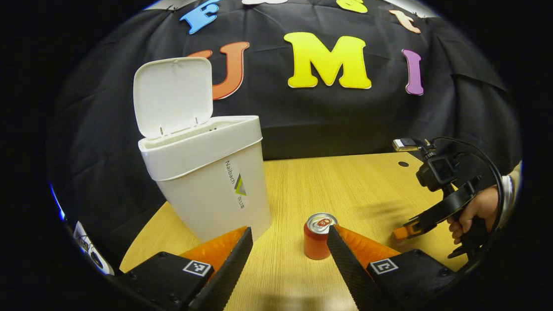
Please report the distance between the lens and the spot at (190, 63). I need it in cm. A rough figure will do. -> Roughly 27 cm
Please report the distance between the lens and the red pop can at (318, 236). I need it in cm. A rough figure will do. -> Roughly 22 cm
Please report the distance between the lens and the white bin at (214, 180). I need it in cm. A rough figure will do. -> Roughly 21 cm
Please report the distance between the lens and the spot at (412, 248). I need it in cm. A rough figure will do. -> Roughly 20 cm
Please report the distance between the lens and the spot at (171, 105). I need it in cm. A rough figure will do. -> Roughly 27 cm
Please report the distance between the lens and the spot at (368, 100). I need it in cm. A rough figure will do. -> Roughly 55 cm
